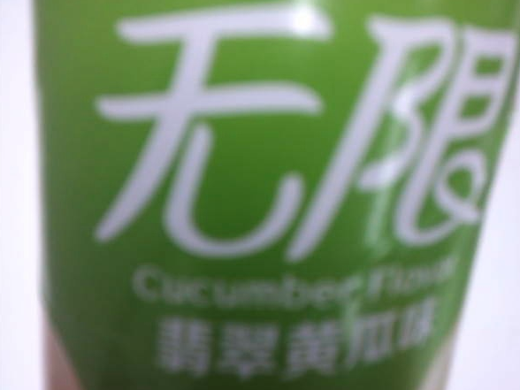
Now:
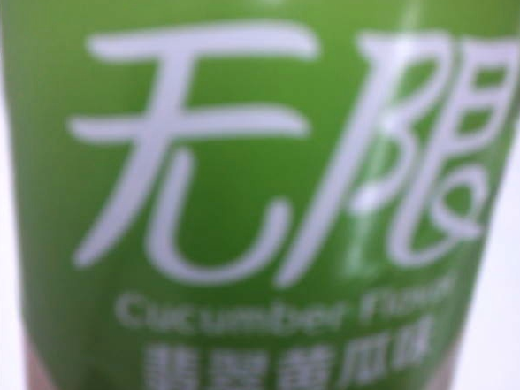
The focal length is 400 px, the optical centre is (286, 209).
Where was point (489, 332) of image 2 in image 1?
[483, 266]
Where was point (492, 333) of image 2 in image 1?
[485, 268]
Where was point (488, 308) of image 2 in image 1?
[485, 243]
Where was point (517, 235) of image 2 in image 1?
out of view
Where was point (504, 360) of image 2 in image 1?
[494, 294]
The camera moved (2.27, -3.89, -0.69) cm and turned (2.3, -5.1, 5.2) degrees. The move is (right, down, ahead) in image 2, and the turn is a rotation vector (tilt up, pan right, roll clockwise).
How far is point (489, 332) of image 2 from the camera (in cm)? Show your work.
Same point in image 1: (483, 266)
Lens distortion: small
With the camera's turn undone = (483, 266) rotated by (-2.3, 5.1, -5.2) degrees = (536, 265)
Shift in y = 265 - 332 = -67 px
Pixels from centre = 265 - 209 = 56 px
Depth = (focal length * move down - pixels from centre * move ahead) / shift = (400 * (-3.89) - 56 * (-0.69)) / (-67) = (-1556 - (-38.64)) / (-67) = -1517.36 / (-67) = 22.6 cm
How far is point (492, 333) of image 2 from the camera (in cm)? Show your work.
Same point in image 1: (485, 268)
Lens distortion: small
With the camera's turn undone = (485, 268) rotated by (-2.3, 5.1, -5.2) degrees = (539, 267)
Shift in y = 267 - 333 = -66 px
Pixels from centre = 267 - 209 = 58 px
Depth = (focal length * move down - pixels from centre * move ahead) / shift = (400 * (-3.89) - 58 * (-0.69)) / (-66) = (-1556 - (-40.02)) / (-66) = -1515.98 / (-66) = 23.0 cm
